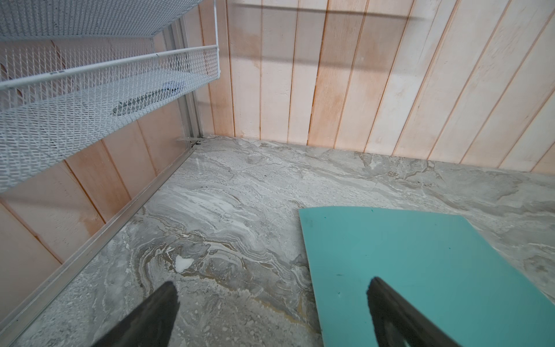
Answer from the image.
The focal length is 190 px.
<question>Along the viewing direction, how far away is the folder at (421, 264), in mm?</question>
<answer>228 mm</answer>
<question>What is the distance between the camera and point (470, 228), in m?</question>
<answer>0.274 m</answer>
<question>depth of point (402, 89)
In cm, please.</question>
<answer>39.1 cm</answer>
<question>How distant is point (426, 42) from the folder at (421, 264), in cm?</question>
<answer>36.0 cm</answer>
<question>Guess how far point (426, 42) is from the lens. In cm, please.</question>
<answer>34.8 cm</answer>
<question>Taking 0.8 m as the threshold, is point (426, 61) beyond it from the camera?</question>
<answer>no</answer>
